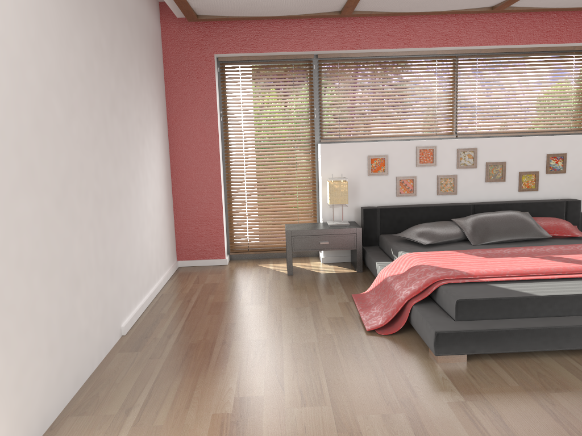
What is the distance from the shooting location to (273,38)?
4.90 m

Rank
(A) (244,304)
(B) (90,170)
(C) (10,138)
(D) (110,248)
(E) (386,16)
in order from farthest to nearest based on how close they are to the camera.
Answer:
(E) (386,16) > (A) (244,304) > (D) (110,248) > (B) (90,170) > (C) (10,138)

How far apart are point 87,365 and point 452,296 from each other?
2.07 meters

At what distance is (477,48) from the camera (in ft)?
16.7

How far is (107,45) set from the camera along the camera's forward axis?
3.25m

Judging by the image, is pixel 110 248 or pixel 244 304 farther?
pixel 244 304

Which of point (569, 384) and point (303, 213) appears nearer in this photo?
point (569, 384)

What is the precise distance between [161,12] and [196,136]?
1213mm

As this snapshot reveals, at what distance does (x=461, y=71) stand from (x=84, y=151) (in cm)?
391

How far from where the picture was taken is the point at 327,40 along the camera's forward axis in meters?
4.92

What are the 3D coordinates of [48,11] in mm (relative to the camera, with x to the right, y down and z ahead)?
(-1156, -988, 2403)

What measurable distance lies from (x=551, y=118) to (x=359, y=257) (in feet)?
8.63

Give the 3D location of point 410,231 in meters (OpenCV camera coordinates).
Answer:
(1.05, 0.12, 4.44)

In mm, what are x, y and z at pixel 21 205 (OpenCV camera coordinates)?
(-1110, -53, 2075)

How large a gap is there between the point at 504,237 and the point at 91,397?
11.1ft

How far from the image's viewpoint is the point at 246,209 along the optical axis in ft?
17.5

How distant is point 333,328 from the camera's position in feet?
10.8

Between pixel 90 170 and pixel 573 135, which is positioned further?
pixel 573 135

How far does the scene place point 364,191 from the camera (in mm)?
5041

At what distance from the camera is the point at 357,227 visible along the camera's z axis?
15.3 feet

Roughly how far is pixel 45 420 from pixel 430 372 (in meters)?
1.86

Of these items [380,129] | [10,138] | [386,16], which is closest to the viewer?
[10,138]

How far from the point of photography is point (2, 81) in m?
1.97
